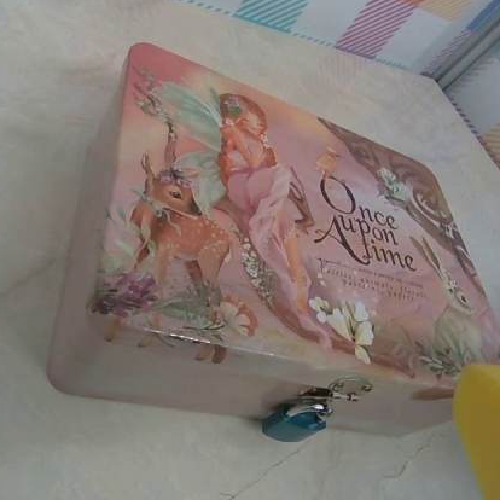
left or right from the fingertips to the pink tin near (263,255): right
the pink tin forward distance from tips along the tool axis: 5 inches
gripper aim correction toward the padlock near (301,416): right 2 inches, down 5 inches
the padlock near (301,416) offset from the jaw tips along pointing direction: 4 inches
